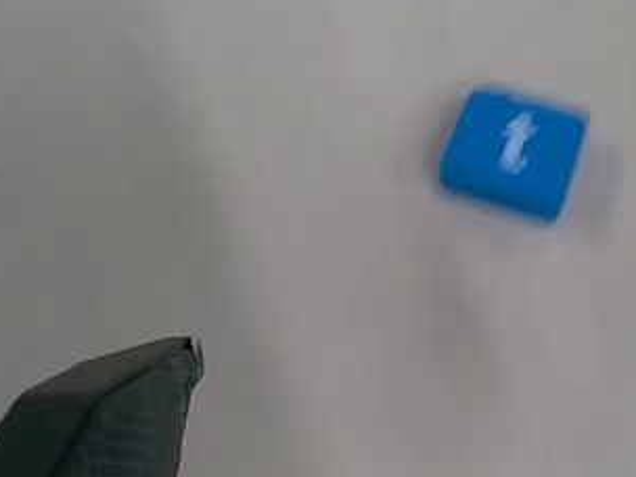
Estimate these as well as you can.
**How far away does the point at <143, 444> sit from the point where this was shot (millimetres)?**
Maybe 86 mm.

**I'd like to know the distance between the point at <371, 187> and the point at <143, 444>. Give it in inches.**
Straight line: 5.3 in.

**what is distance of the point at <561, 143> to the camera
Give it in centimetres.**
Maybe 20.2 cm.

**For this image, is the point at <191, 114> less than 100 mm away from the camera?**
No

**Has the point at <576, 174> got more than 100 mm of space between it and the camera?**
Yes

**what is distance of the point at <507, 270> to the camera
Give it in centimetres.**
The point at <507, 270> sits about 19.5 cm away.

